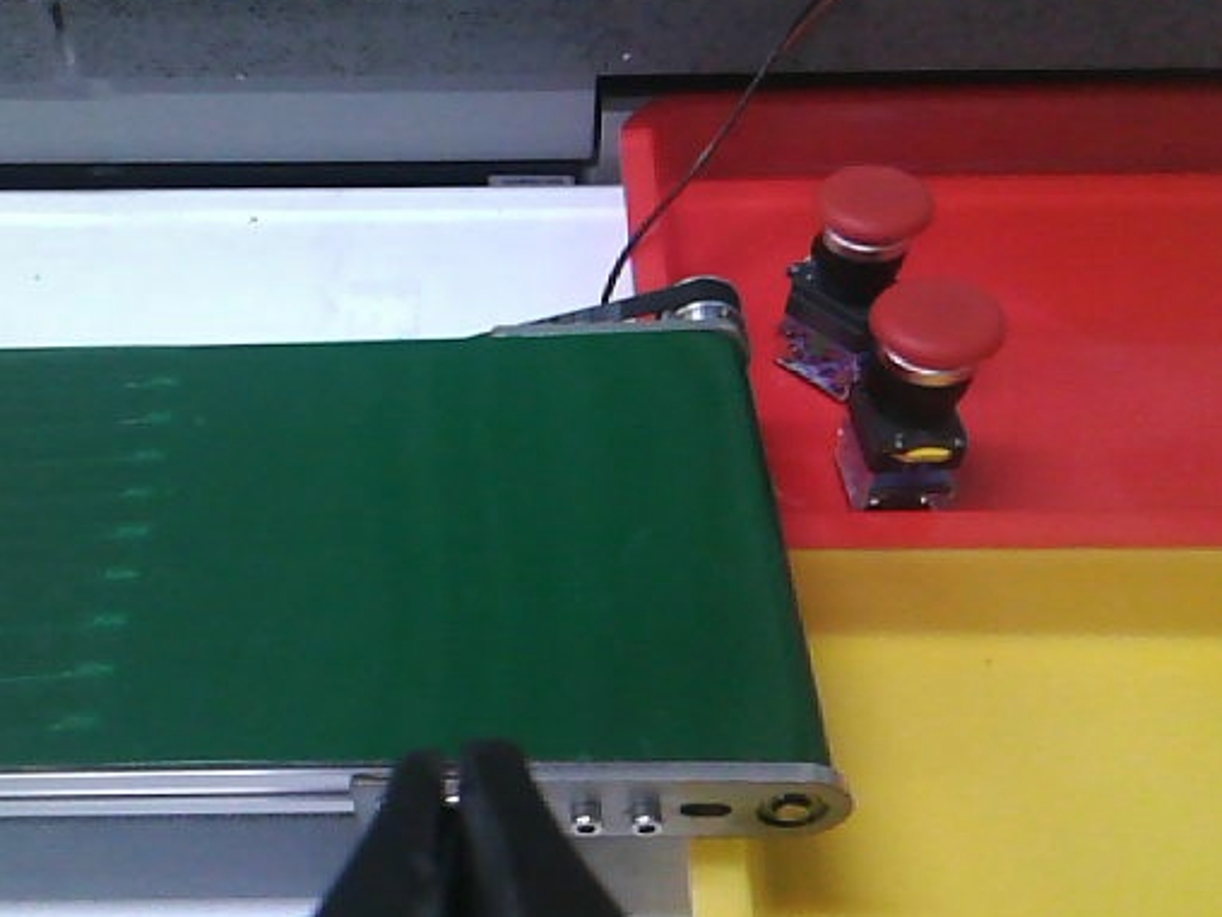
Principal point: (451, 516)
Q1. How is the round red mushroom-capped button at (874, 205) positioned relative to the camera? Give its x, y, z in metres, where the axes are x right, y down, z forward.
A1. (0.139, -0.102, 0.392)

